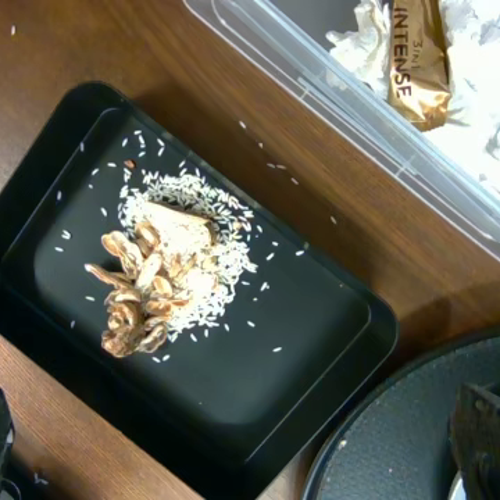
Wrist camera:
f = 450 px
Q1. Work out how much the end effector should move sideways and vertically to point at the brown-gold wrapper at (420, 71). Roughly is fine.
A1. Go 11 cm right and 5 cm up.

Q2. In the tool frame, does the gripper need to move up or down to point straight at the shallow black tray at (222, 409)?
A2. It's down in the gripper's frame.

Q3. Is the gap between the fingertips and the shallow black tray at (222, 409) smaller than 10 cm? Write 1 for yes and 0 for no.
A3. 0

